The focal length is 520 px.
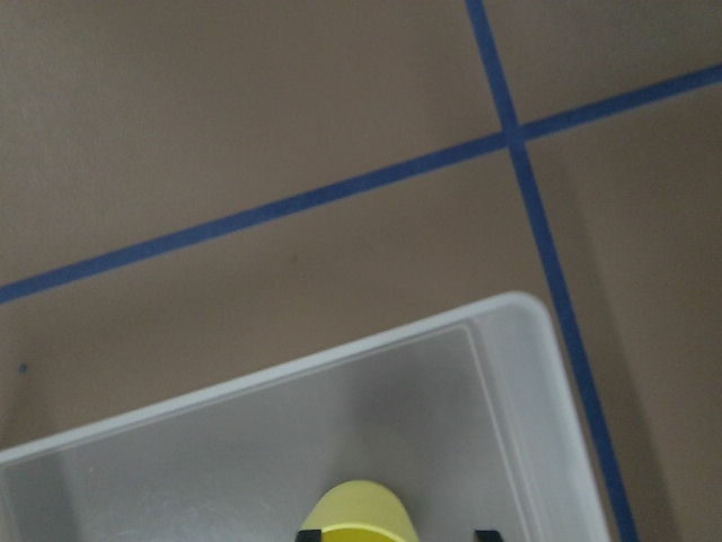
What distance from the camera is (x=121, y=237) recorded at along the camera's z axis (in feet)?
1.034

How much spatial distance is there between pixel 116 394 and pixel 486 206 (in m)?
0.246

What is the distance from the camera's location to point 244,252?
1.027 feet

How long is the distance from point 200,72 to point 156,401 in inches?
7.82

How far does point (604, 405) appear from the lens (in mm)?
304

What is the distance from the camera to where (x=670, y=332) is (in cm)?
30.4

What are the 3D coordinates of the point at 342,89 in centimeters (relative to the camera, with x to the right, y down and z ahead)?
(-1.2, -11.1, 31.5)

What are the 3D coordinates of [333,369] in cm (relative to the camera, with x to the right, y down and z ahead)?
(-1.7, 5.6, 30.7)

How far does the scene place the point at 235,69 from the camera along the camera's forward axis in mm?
317

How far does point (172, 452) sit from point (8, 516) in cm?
10.7

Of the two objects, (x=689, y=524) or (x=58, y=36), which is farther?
(x=58, y=36)

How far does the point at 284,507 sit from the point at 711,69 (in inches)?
14.18

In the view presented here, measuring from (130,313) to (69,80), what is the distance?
0.483ft

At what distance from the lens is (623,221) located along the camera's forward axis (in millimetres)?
308

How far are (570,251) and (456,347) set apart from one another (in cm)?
8.7

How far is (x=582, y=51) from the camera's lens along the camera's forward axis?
31.2cm

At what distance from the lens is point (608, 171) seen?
309mm

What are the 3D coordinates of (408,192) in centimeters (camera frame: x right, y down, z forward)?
(2.8, -4.8, 31.2)

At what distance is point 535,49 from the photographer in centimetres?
31.2
